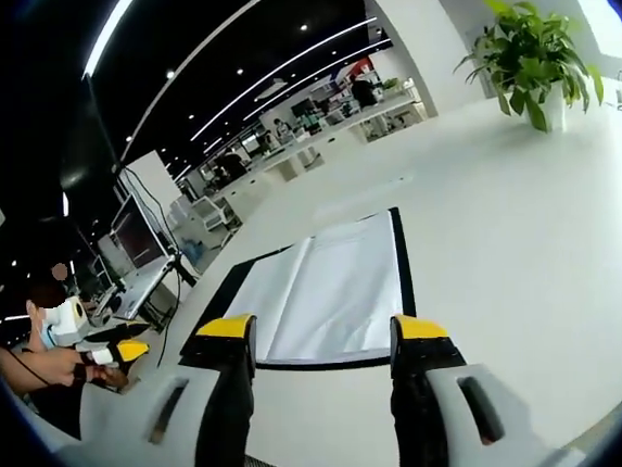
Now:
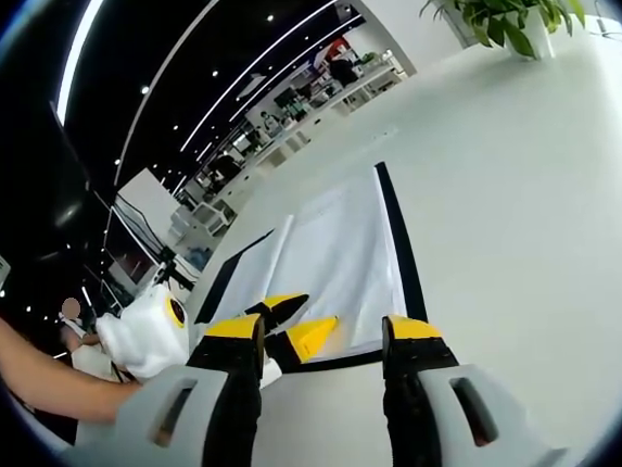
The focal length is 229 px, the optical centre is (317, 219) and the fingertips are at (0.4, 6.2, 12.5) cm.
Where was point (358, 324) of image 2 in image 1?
[368, 334]
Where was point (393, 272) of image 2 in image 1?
[396, 301]
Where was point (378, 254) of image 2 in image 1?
[386, 287]
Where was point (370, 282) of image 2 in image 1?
[378, 306]
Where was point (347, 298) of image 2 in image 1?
[358, 316]
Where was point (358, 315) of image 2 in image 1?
[367, 329]
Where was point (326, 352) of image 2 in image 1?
[340, 355]
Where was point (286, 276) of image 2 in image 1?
[302, 295]
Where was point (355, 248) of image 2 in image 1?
[366, 280]
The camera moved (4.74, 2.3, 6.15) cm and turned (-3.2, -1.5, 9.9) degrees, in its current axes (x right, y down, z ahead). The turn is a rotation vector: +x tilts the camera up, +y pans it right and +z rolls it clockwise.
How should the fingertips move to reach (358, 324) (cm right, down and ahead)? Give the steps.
In image 1: (368, 334)
Lens distortion: too large to triangulate
Depth by eye ~ 16.7 cm
Right of the camera ~ 3.3 cm
Down from the camera ~ 8.3 cm
Offset = (right, down, depth) - fingertips = (3.3, 8.3, 16.7) - (0.4, 6.2, 12.5) = (2.9, 2.1, 4.2) cm
Between the fingers? no
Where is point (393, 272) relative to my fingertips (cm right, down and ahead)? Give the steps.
In image 1: (396, 301)
Lens distortion: too large to triangulate
Depth by eye ~ 18.6 cm
Right of the camera ~ 6.5 cm
Down from the camera ~ 4.5 cm
Offset = (right, down, depth) - fingertips = (6.5, 4.5, 18.6) - (0.4, 6.2, 12.5) = (6.1, -1.7, 6.1) cm
Between the fingers? no
